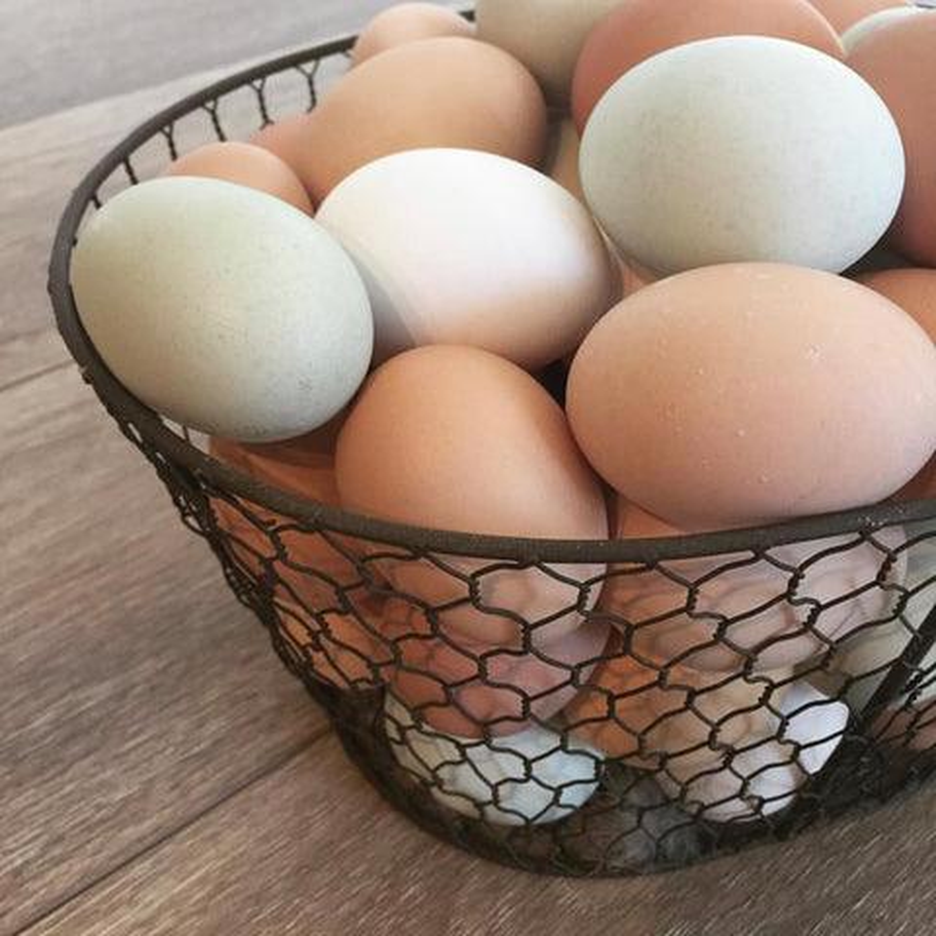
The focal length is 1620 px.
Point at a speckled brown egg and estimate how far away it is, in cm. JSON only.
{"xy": [424, 110], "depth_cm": 33.6}
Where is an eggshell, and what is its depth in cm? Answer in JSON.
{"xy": [755, 180], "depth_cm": 28.2}
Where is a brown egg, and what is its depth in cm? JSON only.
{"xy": [751, 597], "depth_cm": 28.0}
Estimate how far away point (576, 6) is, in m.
0.35
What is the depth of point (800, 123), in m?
0.28
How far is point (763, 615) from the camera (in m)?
0.28
